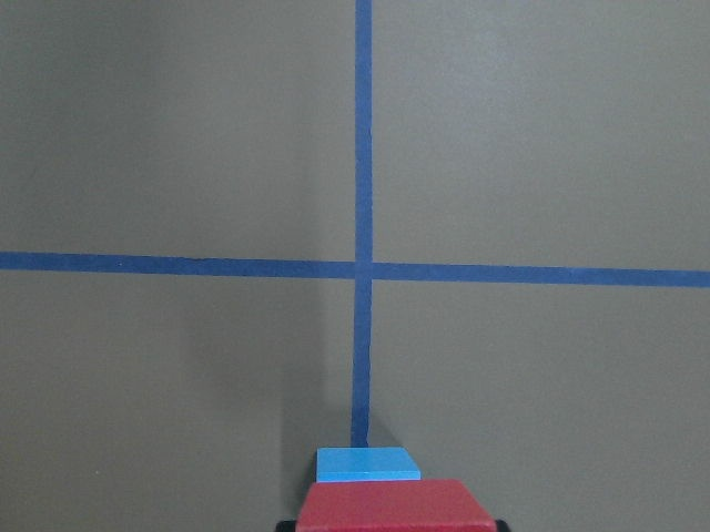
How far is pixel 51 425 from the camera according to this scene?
0.277 meters

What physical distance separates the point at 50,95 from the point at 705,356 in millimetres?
412

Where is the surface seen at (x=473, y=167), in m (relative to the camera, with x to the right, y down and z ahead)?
(0.070, -0.060, 0.307)

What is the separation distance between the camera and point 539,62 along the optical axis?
0.318 meters

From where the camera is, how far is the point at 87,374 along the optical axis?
28.1cm

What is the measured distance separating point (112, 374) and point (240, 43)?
0.204 m

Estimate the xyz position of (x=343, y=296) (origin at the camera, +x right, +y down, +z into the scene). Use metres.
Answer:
(-0.007, 0.016, 0.294)

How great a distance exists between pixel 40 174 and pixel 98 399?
13.1 centimetres

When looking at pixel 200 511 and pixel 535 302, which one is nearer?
pixel 200 511

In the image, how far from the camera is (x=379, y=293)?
29.6 centimetres

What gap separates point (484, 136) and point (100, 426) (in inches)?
10.76

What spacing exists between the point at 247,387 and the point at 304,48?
0.202 m

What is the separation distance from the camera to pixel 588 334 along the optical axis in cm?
30.0

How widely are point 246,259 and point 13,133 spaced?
15.2 centimetres

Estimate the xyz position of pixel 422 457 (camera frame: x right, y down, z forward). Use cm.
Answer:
(3.7, 10.6, 28.7)

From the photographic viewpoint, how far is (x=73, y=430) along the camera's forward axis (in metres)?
0.278

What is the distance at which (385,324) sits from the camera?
0.294 meters

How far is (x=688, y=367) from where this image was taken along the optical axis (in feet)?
0.991

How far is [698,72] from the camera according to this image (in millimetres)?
324

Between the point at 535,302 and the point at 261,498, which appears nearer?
the point at 261,498
